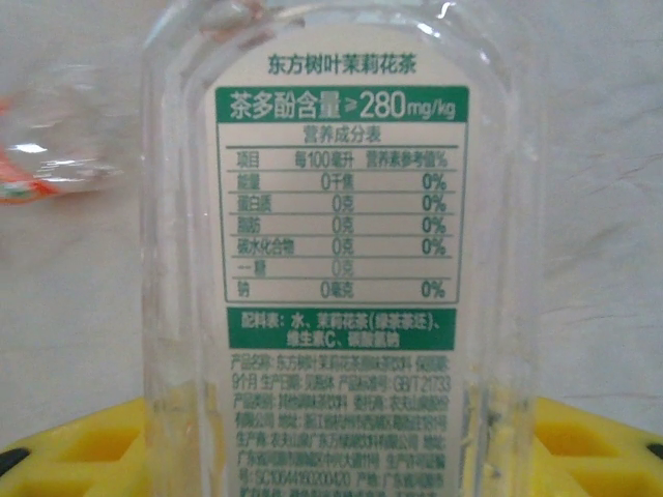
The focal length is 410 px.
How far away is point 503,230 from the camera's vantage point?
187mm

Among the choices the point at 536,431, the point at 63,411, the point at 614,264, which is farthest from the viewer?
the point at 63,411

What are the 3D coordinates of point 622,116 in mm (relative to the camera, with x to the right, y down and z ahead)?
(134, -61, 183)

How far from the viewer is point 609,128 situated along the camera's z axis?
0.184m

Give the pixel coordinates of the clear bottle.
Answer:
(332, 260)

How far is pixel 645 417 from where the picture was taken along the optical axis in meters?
0.160

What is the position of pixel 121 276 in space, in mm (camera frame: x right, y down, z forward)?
(-117, 15, 231)

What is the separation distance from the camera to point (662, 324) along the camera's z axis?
16.5cm

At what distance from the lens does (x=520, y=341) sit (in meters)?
0.176

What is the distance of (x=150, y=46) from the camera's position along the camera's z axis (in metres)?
0.256

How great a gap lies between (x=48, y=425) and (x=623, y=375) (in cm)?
28.6

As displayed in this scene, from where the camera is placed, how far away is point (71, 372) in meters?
0.227

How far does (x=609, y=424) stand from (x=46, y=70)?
353 mm

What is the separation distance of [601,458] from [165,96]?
0.849 ft

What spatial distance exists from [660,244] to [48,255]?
320mm

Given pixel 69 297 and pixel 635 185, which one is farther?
pixel 69 297

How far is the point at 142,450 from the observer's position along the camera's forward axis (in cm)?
6.5

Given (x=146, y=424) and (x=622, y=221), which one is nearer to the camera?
(x=146, y=424)
